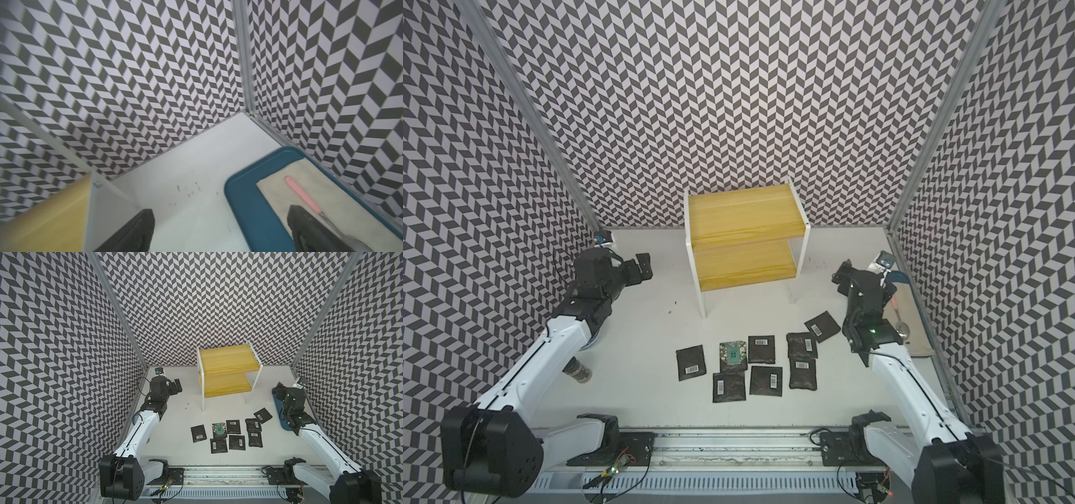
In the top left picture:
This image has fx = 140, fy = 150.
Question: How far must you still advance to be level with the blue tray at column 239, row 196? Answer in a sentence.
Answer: The approach depth from the fingertips to the blue tray at column 239, row 196 is about 17.0 centimeters.

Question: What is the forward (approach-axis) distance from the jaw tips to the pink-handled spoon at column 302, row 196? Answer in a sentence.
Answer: The fingertips would come level with the pink-handled spoon at column 302, row 196 after a forward move of 13.6 centimeters.

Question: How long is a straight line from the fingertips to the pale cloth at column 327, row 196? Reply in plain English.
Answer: Straight-line range from the fingertips to the pale cloth at column 327, row 196: 30.0 centimeters.

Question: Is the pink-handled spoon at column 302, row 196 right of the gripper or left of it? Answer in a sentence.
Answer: For alignment with the pink-handled spoon at column 302, row 196, the direction of travel is right.

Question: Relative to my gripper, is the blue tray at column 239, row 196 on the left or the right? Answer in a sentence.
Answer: From the hand's current position, the blue tray at column 239, row 196 is to the right.

